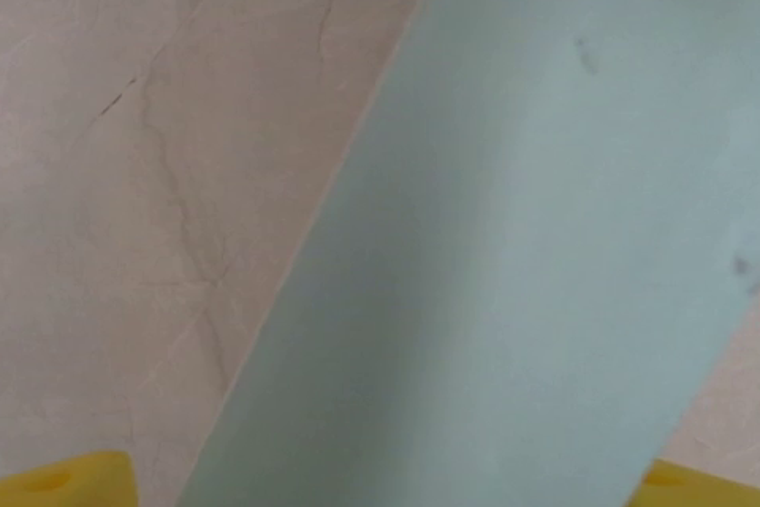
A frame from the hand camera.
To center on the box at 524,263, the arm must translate right.
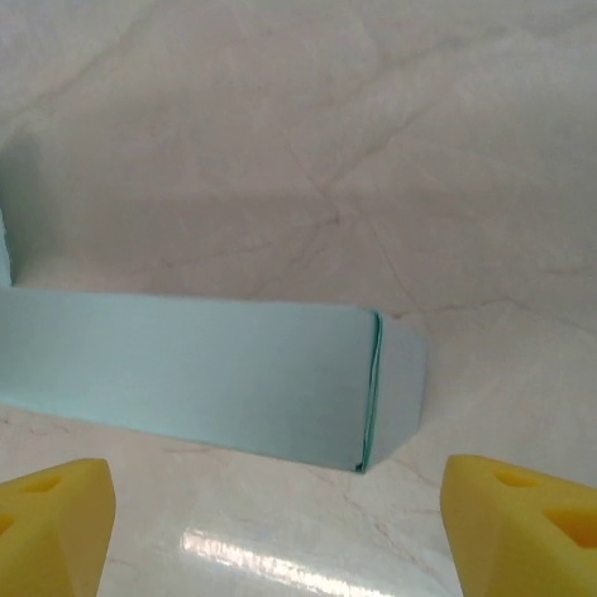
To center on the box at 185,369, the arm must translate left.
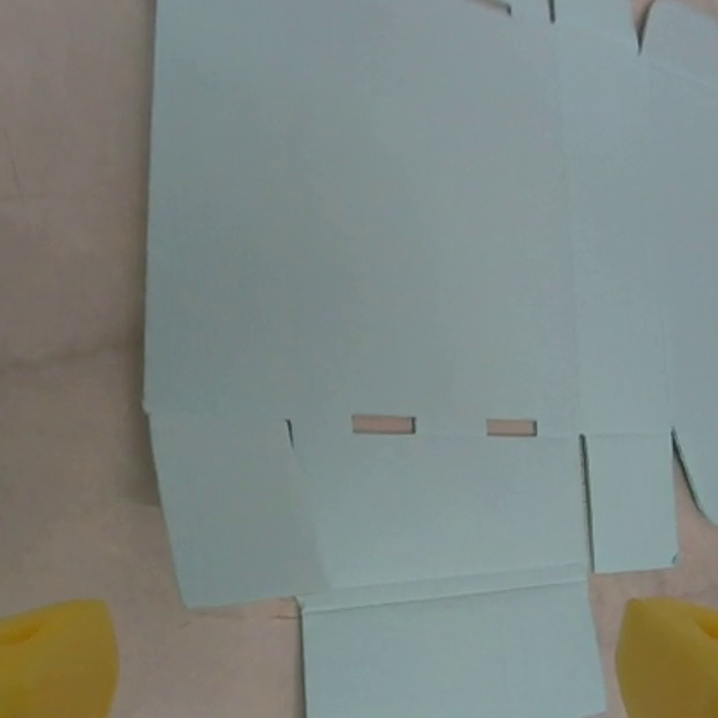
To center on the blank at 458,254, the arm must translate right.
